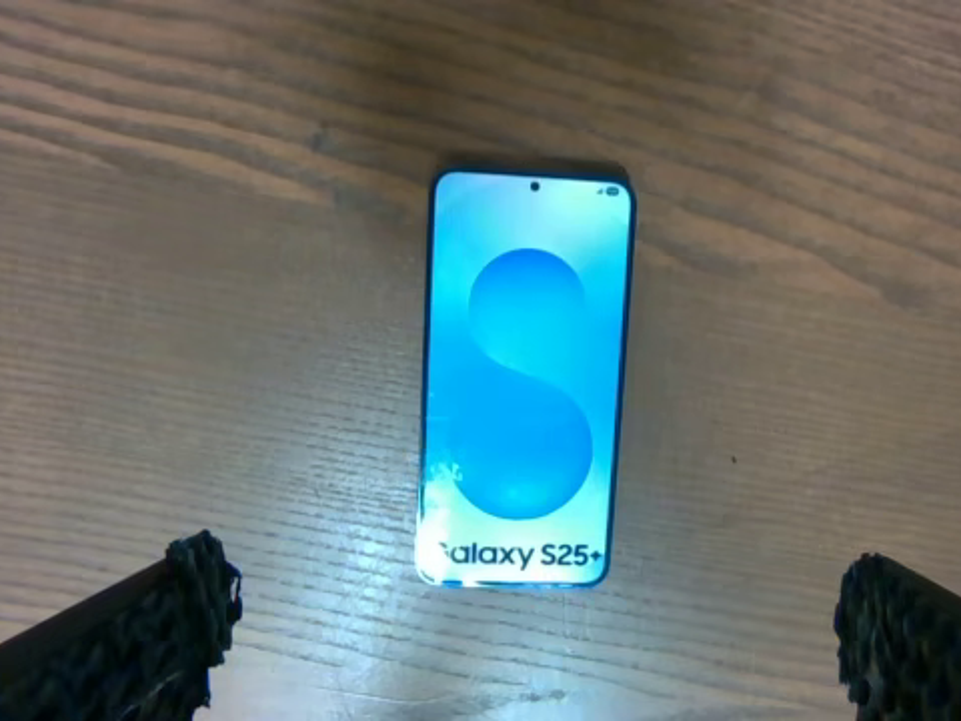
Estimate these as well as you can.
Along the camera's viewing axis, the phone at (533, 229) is 23.6 centimeters out.
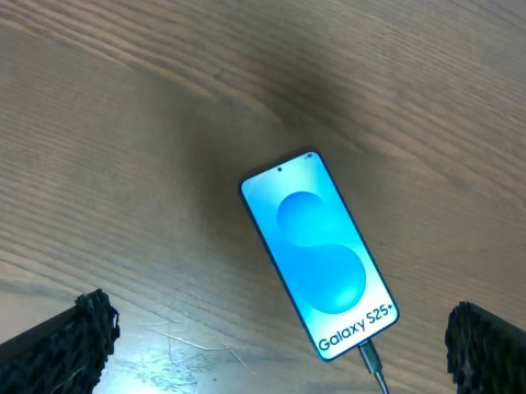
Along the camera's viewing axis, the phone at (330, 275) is 28.3 centimeters out.
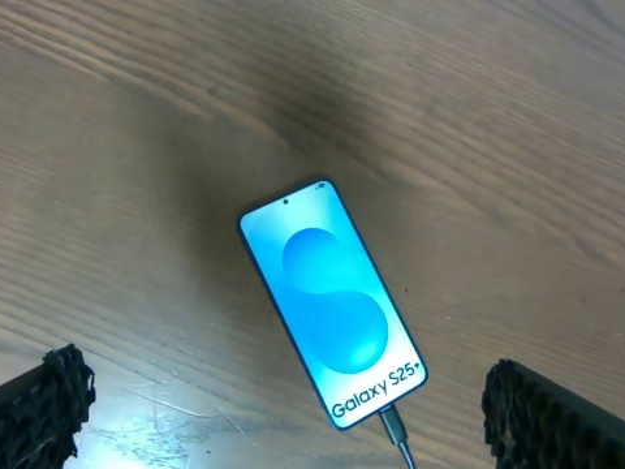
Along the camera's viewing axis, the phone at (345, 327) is 28.3 centimeters out.
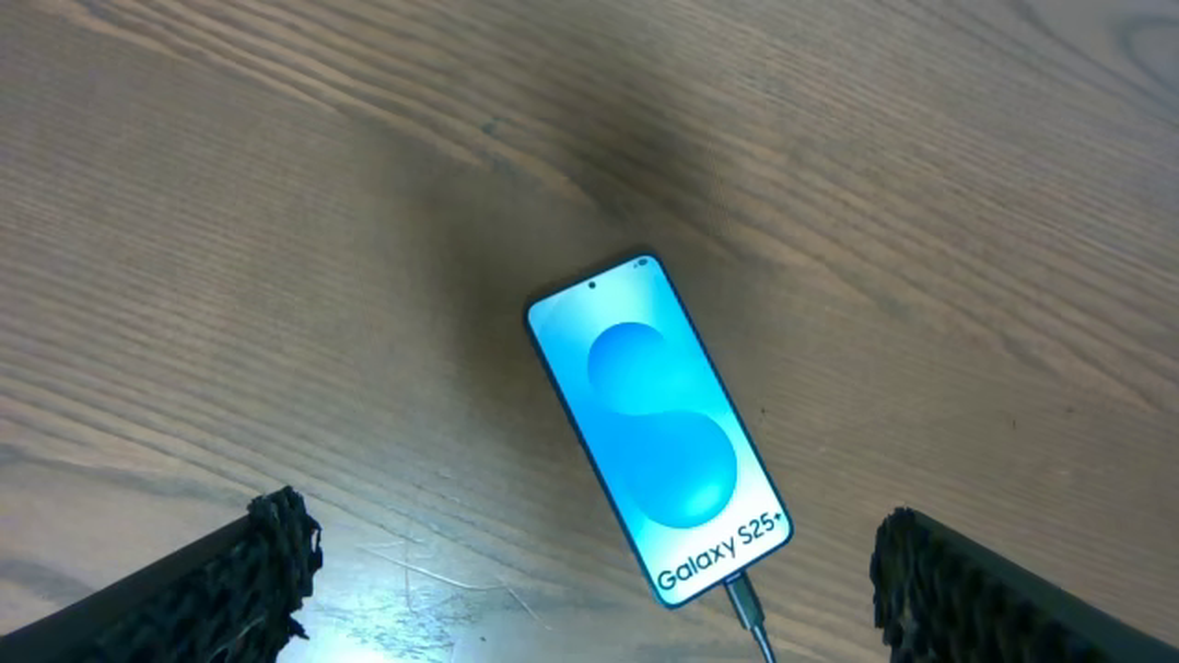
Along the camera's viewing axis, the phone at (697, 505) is 28.1 centimeters out.
